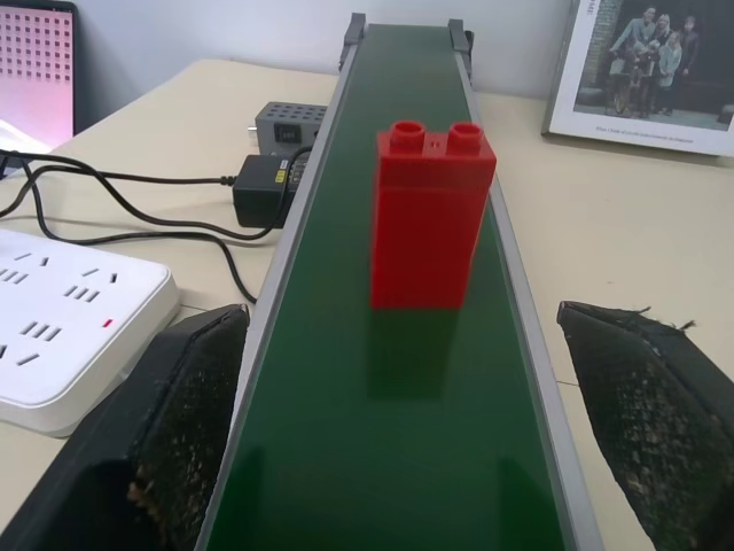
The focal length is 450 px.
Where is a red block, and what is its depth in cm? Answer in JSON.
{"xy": [434, 175], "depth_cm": 12.4}
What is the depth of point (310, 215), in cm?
19.6
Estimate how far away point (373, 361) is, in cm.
14.0
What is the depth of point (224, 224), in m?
0.308
